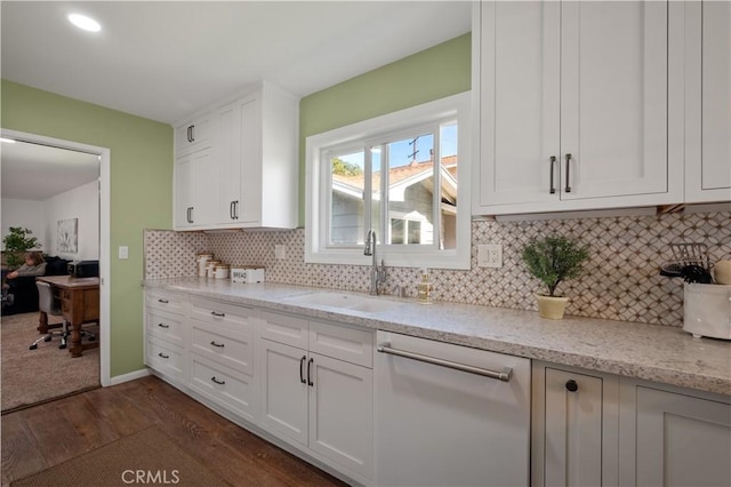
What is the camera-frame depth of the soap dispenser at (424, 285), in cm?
184.5
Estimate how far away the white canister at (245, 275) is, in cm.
285.4
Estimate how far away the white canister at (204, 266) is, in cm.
335.9
